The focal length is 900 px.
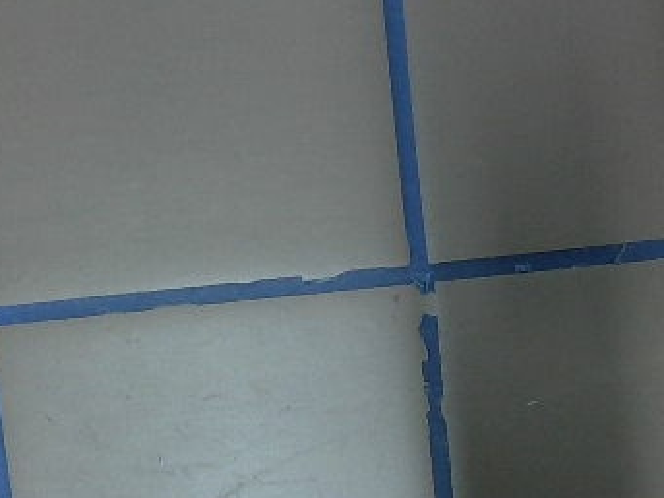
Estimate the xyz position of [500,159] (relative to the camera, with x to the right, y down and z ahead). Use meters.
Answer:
(0.088, -0.046, 0.473)

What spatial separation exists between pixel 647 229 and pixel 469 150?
102 mm

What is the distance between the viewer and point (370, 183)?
47.8cm

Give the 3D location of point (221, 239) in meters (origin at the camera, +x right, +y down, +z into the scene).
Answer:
(-0.059, -0.005, 0.484)

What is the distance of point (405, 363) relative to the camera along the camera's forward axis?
1.564ft

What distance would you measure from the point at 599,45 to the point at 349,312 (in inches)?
7.42

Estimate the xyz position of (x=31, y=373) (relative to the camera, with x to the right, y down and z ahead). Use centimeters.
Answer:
(-16.4, 6.8, 49.2)

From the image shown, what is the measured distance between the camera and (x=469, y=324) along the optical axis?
1.556 ft

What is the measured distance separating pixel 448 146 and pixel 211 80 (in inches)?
5.05

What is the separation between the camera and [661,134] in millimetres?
466

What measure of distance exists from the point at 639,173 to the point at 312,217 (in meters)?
0.172

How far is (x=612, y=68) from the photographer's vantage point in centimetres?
46.8

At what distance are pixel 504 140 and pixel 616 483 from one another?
192 mm

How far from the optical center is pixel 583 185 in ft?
1.541

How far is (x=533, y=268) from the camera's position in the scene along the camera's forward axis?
0.472 m

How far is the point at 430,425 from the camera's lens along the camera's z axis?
1.561 feet

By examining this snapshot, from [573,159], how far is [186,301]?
21.8 cm

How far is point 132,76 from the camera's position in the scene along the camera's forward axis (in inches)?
19.15
